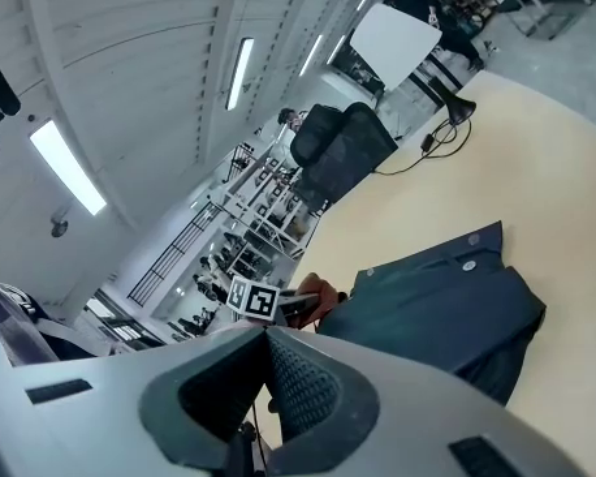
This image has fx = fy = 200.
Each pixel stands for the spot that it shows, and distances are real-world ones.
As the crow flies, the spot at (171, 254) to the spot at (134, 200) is 1.4 m.
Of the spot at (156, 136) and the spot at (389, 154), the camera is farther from the spot at (156, 136).
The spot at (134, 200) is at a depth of 2.4 m.
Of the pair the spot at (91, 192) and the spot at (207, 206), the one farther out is the spot at (207, 206).
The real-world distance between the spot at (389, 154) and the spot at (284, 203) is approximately 3.0 m.
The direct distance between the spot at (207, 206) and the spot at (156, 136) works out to 1.8 m.
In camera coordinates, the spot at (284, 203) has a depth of 3.8 m.
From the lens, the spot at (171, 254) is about 3.5 m away.
